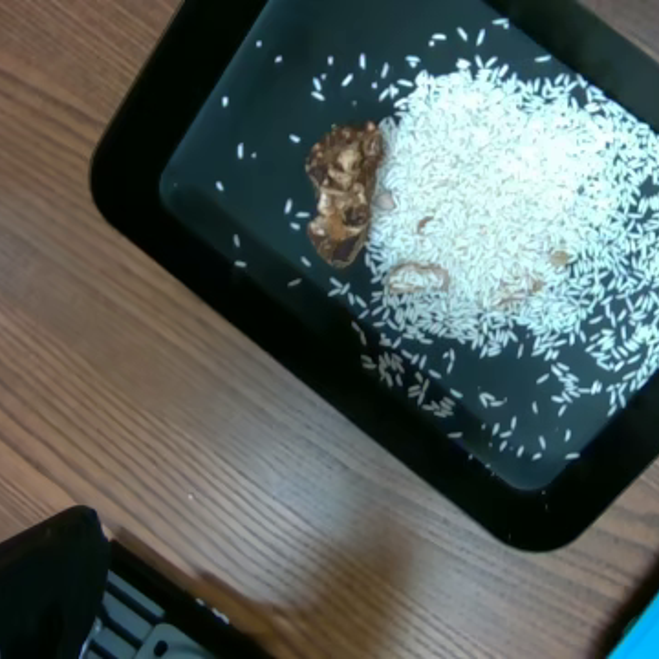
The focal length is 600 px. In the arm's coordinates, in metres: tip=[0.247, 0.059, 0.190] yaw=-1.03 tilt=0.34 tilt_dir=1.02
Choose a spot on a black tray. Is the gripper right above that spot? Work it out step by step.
Black tray: pixel (533, 500)
Where the gripper would land: (456, 342)
Offset right in the picture ≈ 0.040 m
Offset up in the picture ≈ -0.075 m
Picture right, in the arm's axes = (cos(yaw), sin(yaw)) = (cos(-1.03), sin(-1.03)) = (0.515, -0.857)
Picture up, in the arm's axes = (-sin(yaw), cos(yaw)) = (0.857, 0.515)
Move = offset right · picture right + offset up · picture up = 0.040 · (0.515, -0.857) + (-0.075) · (0.857, 0.515) = (-0.044, -0.073) m
Goal = tip + move = (0.247, 0.059) + (-0.044, -0.073) = (0.203, -0.014) m
Distance to move = √((-0.044)² + (-0.073)²) = 0.085 m
Lined up (within 0.02 m)? 0.085 ≥ 0.02, so no
